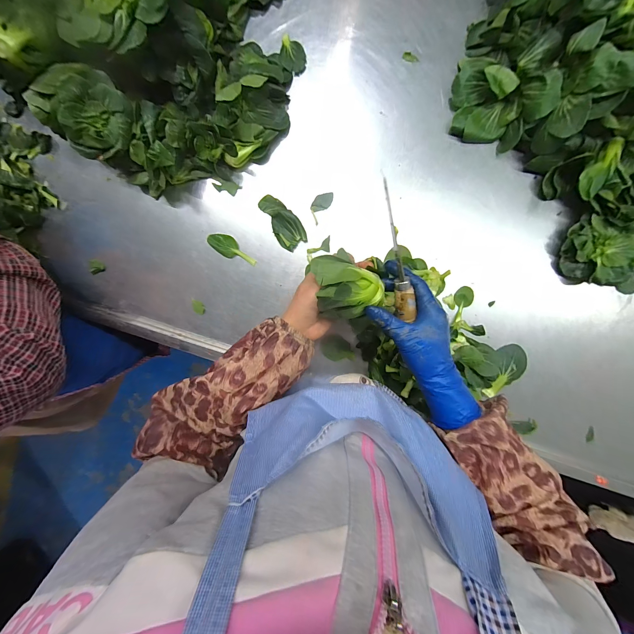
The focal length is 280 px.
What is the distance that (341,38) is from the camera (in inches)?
16.81

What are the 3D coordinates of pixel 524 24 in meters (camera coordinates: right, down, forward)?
(0.277, -0.391, 0.369)

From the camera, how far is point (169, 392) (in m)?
0.339

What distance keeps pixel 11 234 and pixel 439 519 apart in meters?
0.747

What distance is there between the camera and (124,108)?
399mm

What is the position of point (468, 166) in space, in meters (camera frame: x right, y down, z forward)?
(0.235, -0.234, 0.429)

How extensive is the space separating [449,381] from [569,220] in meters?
0.338

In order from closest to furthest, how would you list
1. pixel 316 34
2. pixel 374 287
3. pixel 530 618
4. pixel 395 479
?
pixel 530 618
pixel 395 479
pixel 374 287
pixel 316 34

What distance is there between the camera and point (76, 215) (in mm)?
483

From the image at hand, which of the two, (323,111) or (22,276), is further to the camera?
(323,111)

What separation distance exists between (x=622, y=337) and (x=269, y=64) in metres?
0.683

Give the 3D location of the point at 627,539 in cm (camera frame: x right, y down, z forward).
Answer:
(75.1, 53.8, 66.9)

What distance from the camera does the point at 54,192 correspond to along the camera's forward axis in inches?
18.78

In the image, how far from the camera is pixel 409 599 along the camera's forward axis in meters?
0.152

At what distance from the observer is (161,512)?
0.722ft

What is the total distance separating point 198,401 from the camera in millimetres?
314

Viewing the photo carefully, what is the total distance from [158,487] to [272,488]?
0.126 meters

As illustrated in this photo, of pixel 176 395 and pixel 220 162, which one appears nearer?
pixel 176 395

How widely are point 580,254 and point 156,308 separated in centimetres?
67.3

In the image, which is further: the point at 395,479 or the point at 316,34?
the point at 316,34

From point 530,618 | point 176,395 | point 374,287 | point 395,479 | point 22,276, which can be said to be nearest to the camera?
point 530,618

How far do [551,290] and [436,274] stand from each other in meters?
0.187

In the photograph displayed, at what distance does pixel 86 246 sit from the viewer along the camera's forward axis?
488 mm
